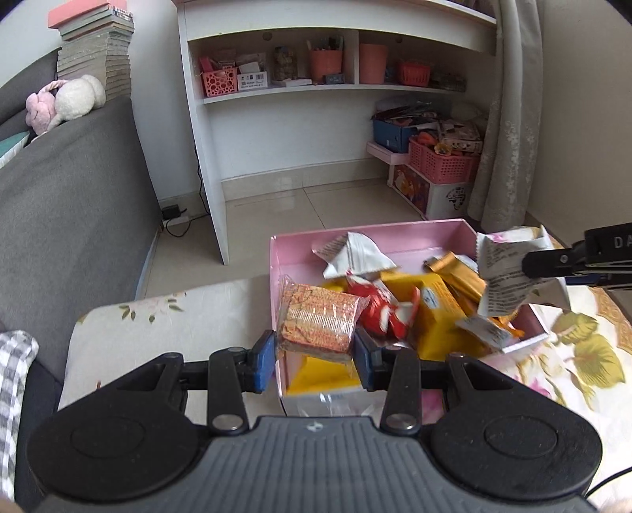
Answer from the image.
- the point at x=418, y=97 distance from viewpoint (inches): 37.7
- depth of the point at x=411, y=204 (inches): 42.7
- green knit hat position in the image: Not visible.
- the orange wafer packet at x=320, y=318 depth (inches): 6.0
- the pouch at x=510, y=272 z-depth (inches): 7.1
